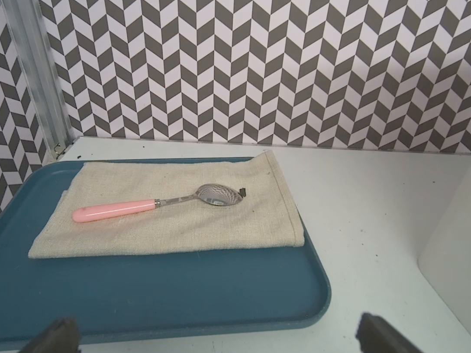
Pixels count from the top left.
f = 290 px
Follow the gripper's pointing line: does it get within 0.05 m of the blue tray near (x=133, y=297)? Return a boolean.
False
Project the fingertip-to-beige cloth near (x=196, y=225) vector onto the approach axis: how long is it in m? Round it. Just the number.
0.17
What's the distance to the blue tray near (x=133, y=297) from the camera position in m? Round it. Just the number.
0.24
